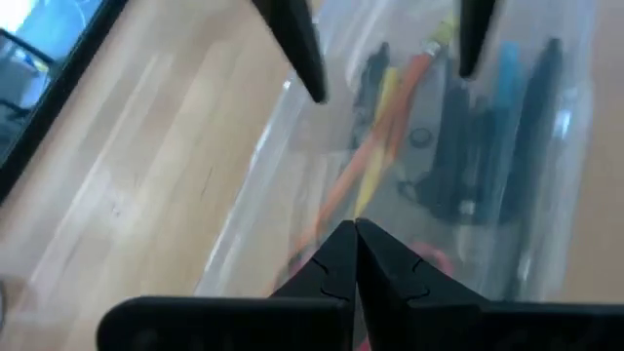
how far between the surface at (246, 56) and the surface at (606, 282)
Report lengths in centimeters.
28.8 centimeters

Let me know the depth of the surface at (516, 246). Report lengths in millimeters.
140 millimeters

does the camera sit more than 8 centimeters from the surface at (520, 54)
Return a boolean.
true

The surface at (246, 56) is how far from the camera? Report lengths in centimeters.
28.9 centimeters

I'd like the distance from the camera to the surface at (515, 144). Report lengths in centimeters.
15.8 centimeters

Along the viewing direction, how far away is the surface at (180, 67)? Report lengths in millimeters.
332 millimeters

